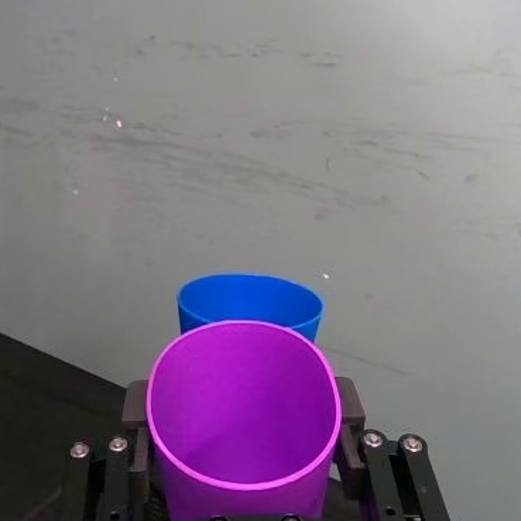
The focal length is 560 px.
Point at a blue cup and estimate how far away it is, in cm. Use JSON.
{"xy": [250, 301], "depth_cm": 27.3}
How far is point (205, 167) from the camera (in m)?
0.717
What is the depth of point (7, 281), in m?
1.014
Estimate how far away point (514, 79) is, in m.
0.506
